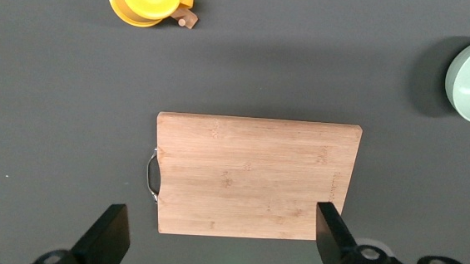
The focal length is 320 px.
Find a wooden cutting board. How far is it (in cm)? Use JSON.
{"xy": [239, 177], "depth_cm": 55.3}
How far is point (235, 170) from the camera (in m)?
0.547
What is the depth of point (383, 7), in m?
0.471
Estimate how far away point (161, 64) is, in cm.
48.8
